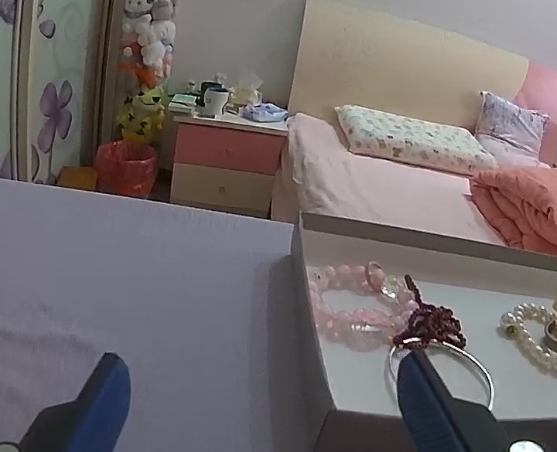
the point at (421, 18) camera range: 205 centimetres
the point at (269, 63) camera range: 211 centimetres
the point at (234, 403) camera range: 22 centimetres
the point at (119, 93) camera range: 196 centimetres
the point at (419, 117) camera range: 217 centimetres
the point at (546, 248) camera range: 118 centimetres
